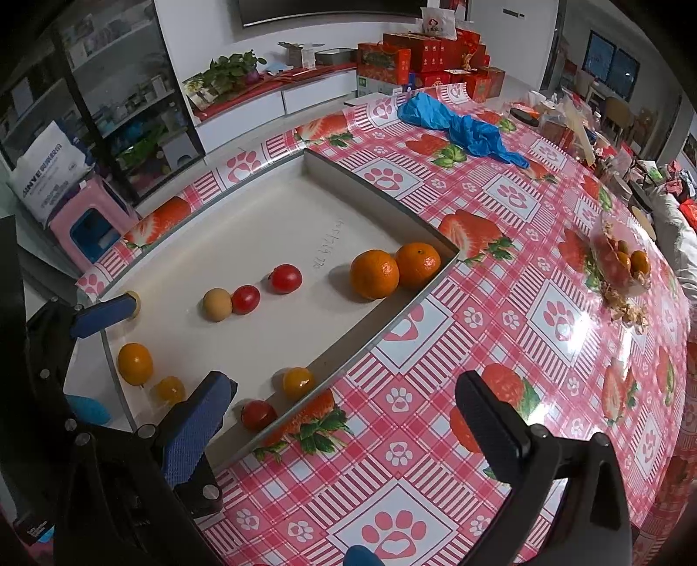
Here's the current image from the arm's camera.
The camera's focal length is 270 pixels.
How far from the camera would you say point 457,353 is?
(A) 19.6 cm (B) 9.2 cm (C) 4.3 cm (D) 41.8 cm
(A)
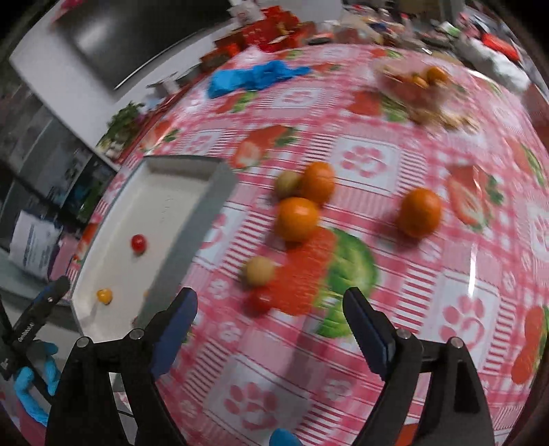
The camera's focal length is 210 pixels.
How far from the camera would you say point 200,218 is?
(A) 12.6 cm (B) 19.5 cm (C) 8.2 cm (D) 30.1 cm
(B)
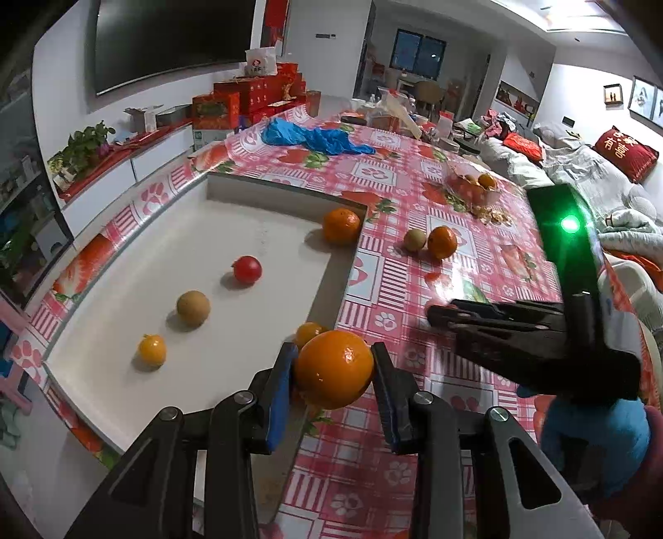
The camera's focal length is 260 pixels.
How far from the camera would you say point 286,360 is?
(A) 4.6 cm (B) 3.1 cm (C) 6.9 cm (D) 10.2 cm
(D)
